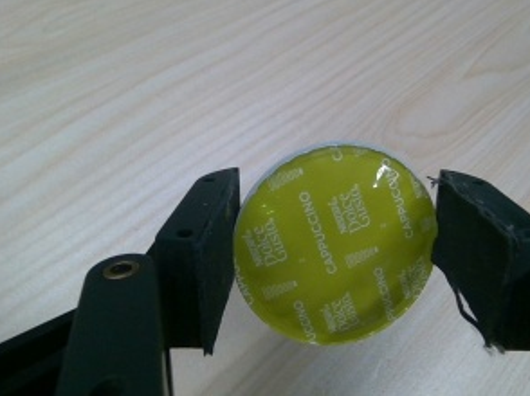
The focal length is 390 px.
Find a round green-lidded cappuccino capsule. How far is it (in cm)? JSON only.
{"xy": [336, 227], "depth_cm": 8.8}
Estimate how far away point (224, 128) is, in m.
0.199
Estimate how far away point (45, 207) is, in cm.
16.4
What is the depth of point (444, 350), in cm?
15.9
